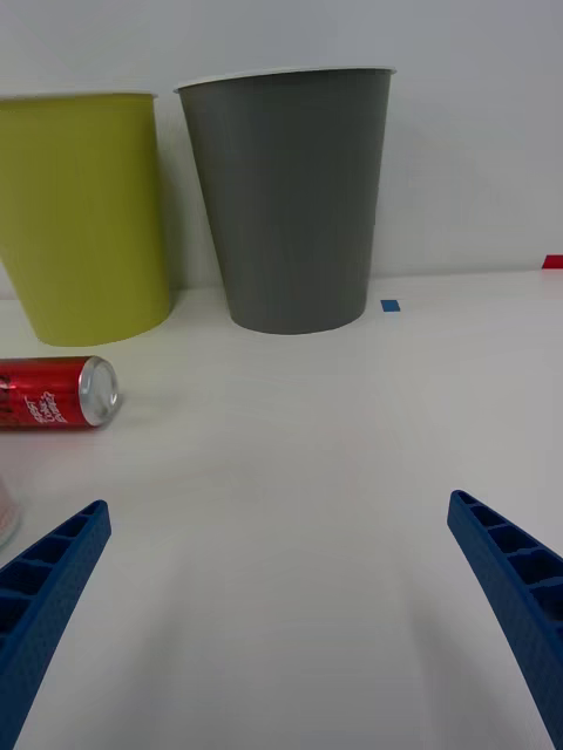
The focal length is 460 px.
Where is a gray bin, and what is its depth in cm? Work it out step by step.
Position in the image: (292, 200)
Edges: (283, 70), (298, 334)
Apparent size = √((298 − 283)² + (334 − 70)²) = 264 px
Real size ≈ 23.0 cm
Distance from the camera = focal length × real size ÷ apparent size = 460 × 23.0 ÷ 264 = 40.1 cm
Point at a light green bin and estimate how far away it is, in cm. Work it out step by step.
Position in the image: (82, 210)
Edges: (74, 95), (90, 346)
Apparent size = √((90 − 74)² + (346 − 95)²) = 252 px
Real size ≈ 23.2 cm
Distance from the camera = focal length × real size ÷ apparent size = 460 × 23.2 ÷ 252 = 42.3 cm
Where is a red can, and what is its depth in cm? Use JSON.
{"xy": [58, 393], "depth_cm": 32.4}
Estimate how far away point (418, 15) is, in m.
0.468
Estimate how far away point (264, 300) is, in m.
0.464
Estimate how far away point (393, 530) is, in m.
0.247
